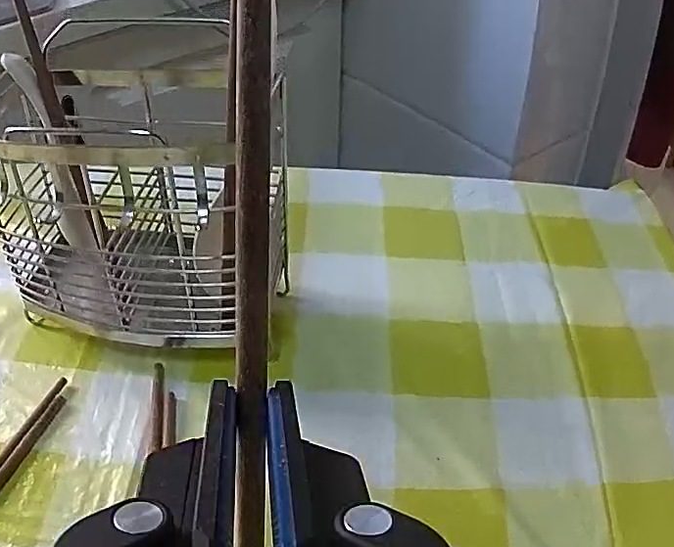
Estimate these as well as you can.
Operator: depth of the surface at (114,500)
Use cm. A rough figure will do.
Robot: approximately 27 cm
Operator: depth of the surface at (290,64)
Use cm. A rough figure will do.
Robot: approximately 82 cm
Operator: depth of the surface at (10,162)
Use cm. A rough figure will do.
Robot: approximately 25 cm
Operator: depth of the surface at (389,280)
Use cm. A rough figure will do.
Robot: approximately 40 cm
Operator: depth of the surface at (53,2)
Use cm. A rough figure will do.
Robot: approximately 56 cm
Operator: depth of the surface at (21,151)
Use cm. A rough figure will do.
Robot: approximately 24 cm
